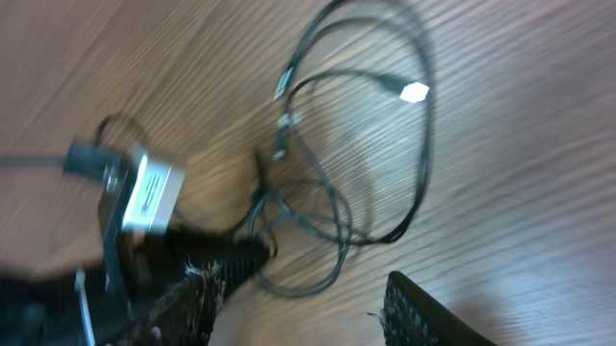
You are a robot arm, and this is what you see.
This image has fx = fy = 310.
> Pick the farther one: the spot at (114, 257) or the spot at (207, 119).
The spot at (207, 119)
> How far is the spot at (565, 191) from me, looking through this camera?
Approximately 9.6 in
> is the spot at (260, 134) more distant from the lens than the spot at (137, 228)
Yes
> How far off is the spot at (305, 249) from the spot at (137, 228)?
Approximately 8.1 in
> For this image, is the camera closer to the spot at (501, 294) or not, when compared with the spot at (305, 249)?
Yes
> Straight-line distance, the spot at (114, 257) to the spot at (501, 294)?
Approximately 12.1 in
